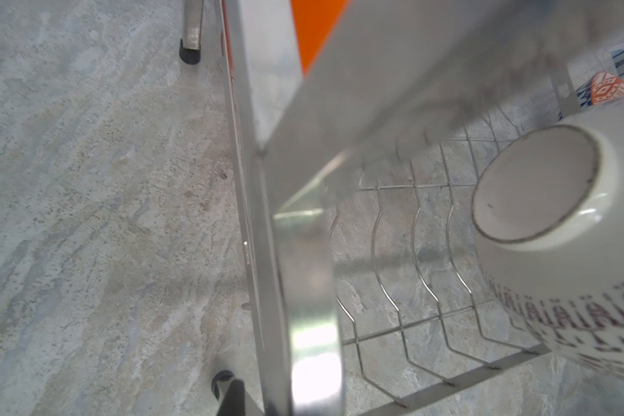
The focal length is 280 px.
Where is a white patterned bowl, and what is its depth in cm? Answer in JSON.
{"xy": [576, 201], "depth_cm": 9.7}
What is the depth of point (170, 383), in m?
0.172
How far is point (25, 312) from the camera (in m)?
0.156
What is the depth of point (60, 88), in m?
0.185
